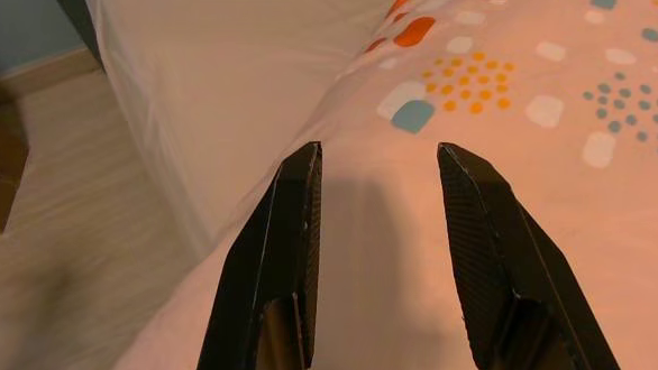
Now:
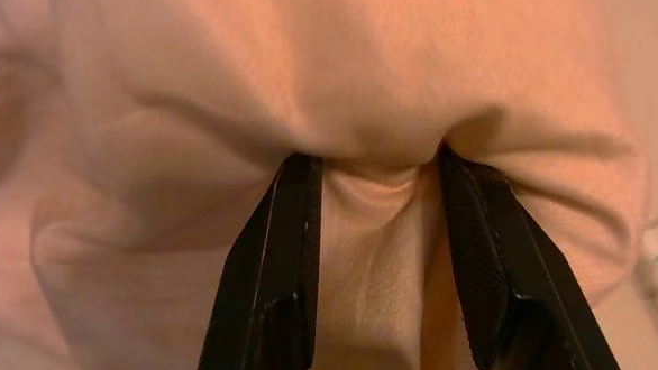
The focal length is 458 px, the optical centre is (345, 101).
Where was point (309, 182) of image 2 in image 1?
on the gripper
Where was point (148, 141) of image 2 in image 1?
out of view
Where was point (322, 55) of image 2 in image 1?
out of view
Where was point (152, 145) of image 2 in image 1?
out of view
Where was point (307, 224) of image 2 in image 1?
on the gripper
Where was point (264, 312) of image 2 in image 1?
on the gripper
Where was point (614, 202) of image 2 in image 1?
out of view
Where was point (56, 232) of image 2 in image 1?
out of view
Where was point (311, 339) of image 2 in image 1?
on the gripper
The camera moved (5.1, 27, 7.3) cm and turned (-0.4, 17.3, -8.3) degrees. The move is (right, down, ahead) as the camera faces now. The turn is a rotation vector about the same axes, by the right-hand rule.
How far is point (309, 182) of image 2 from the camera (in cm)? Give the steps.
Same point in image 1: it moves with the camera, so can't triangulate
Depth ≈ 8.5 cm
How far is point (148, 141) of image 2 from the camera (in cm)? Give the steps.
Same point in image 1: out of view, so can't triangulate
Depth ≈ 8.7 cm
